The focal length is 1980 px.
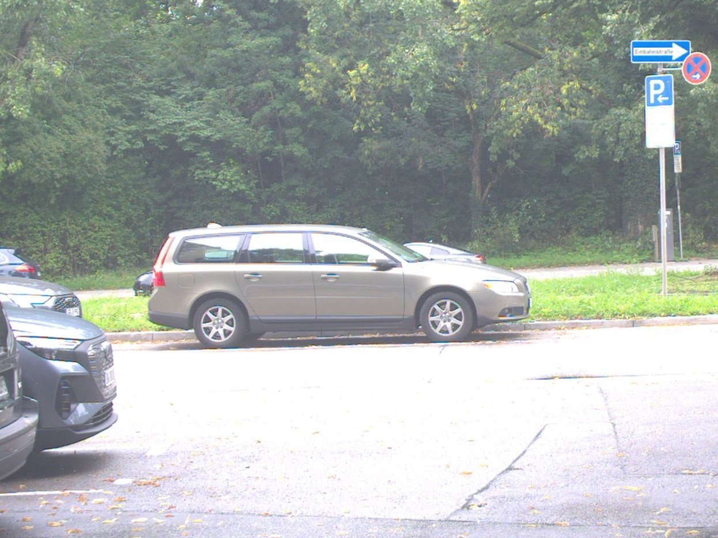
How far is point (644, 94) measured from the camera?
6251 cm

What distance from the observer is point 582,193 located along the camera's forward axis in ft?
209

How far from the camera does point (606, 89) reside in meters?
62.6

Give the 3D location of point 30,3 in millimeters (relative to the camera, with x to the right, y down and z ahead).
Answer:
(-8967, -7210, 54456)

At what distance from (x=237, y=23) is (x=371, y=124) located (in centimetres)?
905

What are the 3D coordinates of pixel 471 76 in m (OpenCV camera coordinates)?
(3.28, -5.59, 57.93)

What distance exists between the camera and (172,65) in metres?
65.3

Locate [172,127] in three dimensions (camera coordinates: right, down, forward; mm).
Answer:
(-5759, -4350, 61317)

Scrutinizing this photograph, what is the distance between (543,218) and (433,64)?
31.0 ft

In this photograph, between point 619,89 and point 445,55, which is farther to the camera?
point 619,89

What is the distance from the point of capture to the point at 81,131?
5951 cm

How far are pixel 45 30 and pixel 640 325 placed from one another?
36592mm

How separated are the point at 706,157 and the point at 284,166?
13.9m

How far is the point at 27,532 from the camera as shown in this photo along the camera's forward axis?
10.9 metres

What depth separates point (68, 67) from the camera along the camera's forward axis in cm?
5584

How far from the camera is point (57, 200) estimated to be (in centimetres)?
6043

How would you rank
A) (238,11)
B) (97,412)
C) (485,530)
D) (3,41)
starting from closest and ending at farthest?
(485,530)
(97,412)
(3,41)
(238,11)

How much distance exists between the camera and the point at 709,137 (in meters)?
59.9

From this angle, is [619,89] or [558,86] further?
[619,89]

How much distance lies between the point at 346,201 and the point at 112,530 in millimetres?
53357

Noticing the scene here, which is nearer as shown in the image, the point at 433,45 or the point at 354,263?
the point at 354,263

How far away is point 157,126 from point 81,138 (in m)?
3.78

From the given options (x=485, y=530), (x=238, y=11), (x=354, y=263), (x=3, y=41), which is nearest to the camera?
(x=485, y=530)
